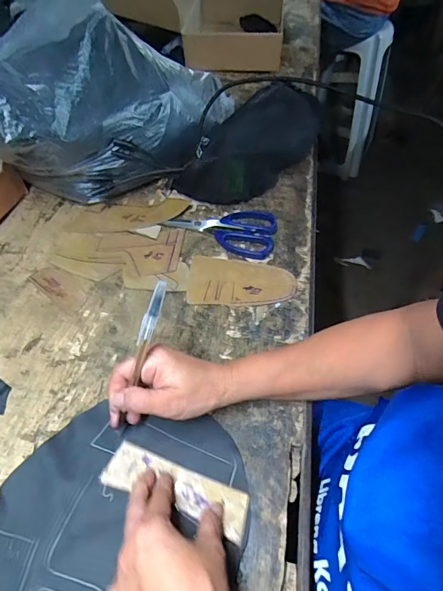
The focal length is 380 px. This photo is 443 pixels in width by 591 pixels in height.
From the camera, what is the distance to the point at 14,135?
1.404ft

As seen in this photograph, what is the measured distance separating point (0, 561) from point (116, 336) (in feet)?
0.722

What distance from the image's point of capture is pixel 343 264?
146.3cm

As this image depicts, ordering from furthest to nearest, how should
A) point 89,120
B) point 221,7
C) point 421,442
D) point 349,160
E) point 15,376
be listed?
1. point 349,160
2. point 221,7
3. point 89,120
4. point 15,376
5. point 421,442

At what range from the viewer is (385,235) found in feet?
5.575

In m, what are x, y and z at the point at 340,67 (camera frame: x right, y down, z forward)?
(0.575, -1.104, 1.855)

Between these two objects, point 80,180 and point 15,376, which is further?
point 80,180

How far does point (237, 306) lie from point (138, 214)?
217mm

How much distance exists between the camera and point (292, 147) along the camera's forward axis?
1.969 ft

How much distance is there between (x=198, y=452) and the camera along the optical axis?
1.179 feet

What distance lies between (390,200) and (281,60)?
1099 millimetres

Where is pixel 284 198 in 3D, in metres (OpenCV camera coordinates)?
(0.096, -0.148, 0.586)

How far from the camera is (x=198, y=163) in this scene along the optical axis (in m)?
0.524

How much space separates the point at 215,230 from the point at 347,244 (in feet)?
4.309

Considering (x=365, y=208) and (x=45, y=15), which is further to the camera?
(x=365, y=208)

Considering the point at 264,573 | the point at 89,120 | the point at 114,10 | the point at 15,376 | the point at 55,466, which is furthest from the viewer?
the point at 114,10

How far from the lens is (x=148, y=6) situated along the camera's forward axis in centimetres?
74.1

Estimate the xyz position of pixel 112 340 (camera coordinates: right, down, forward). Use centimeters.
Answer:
(-12.5, 5.1, 43.7)

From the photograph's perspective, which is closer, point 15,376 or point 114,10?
point 15,376

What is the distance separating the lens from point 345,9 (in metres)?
1.316

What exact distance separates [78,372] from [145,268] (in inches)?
6.17

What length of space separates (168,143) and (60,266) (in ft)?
0.767

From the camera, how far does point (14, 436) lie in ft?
1.215
